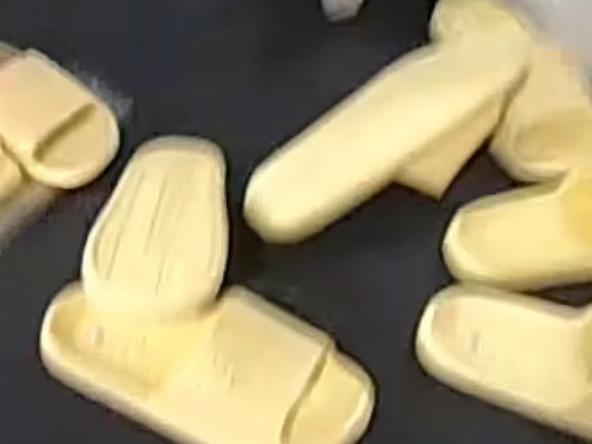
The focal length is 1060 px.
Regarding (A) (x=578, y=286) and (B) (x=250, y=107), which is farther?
(B) (x=250, y=107)

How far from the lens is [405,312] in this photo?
839 mm

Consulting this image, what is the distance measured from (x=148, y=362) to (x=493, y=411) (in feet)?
0.829

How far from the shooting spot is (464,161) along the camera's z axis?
0.931 metres

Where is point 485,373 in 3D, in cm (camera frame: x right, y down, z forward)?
(13.9, 11.2, 79.5)

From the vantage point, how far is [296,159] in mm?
911

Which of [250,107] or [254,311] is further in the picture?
[250,107]

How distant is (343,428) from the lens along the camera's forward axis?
759 mm

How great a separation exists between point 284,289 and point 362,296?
0.062m

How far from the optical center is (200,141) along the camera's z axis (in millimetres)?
931

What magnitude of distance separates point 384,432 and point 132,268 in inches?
8.47

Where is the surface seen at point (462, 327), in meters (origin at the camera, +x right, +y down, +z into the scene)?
(0.127, 0.081, 0.826)

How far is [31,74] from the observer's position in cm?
95.2

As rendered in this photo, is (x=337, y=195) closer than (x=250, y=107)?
Yes

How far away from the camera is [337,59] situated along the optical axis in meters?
1.039

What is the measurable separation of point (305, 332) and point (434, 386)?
102 millimetres

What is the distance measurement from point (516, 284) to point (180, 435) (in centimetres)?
29.5

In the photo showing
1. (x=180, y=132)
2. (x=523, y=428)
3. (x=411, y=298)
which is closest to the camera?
(x=523, y=428)

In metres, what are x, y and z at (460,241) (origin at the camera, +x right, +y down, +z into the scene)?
(0.134, 0.016, 0.881)

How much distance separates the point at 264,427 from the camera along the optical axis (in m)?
0.744

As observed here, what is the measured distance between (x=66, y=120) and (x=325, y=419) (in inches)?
14.84

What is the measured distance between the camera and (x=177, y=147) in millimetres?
913

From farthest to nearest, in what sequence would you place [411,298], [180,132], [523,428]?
[180,132]
[411,298]
[523,428]
